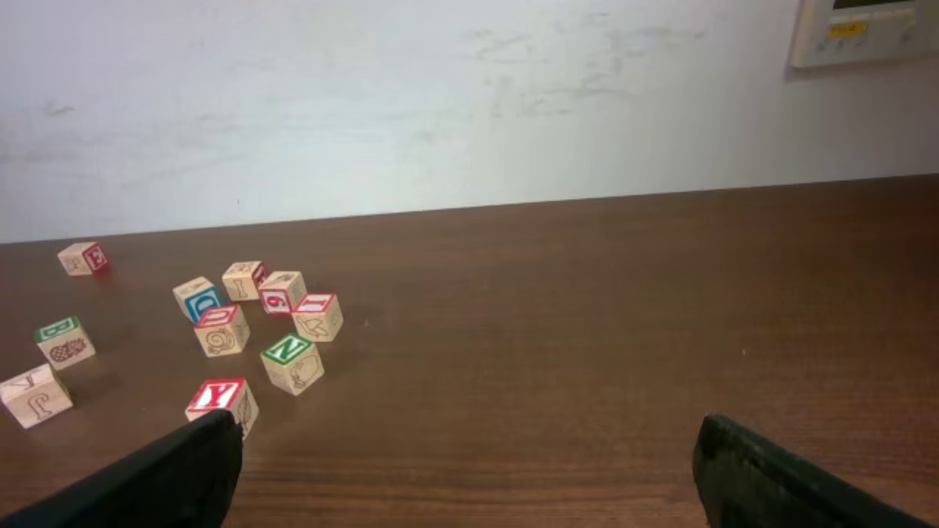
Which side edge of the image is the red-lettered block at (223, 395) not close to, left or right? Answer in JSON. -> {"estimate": "right"}
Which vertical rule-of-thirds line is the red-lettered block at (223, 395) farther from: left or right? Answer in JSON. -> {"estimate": "right"}
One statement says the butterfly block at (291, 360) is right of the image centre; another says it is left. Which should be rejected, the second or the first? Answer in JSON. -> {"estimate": "the first"}
